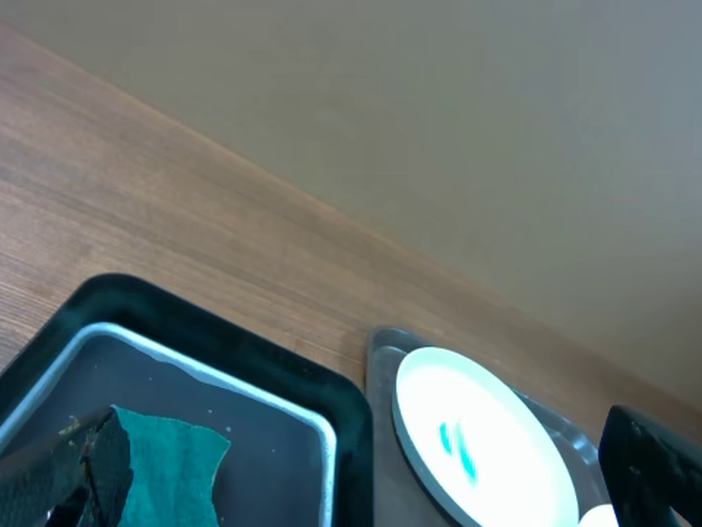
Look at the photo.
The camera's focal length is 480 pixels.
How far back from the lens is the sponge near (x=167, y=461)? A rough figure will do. 22 centimetres.
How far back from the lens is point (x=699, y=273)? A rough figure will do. 70 centimetres.
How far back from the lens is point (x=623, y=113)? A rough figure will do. 57 centimetres.
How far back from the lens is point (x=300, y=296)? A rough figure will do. 43 centimetres.
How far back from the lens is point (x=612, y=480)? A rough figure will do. 9 centimetres.
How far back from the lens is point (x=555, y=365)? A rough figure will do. 64 centimetres.
